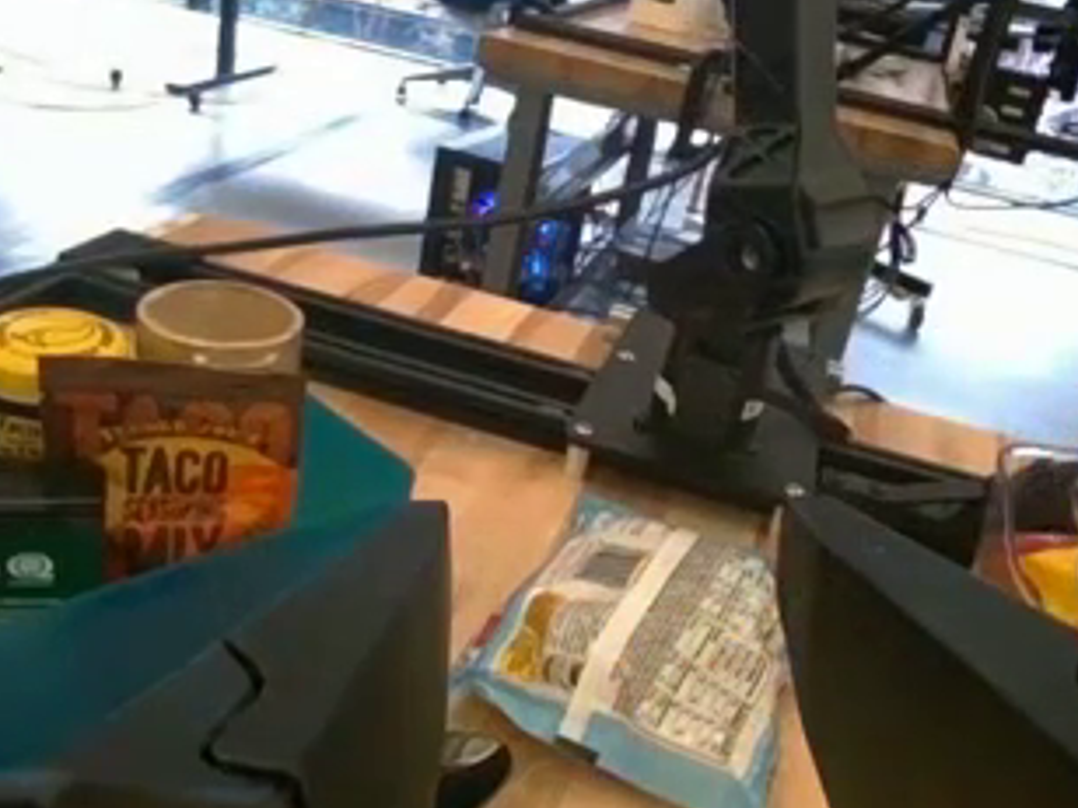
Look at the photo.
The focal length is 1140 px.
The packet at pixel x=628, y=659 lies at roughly 38.9 cm from the camera.
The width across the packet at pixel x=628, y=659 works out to 10.0 cm.
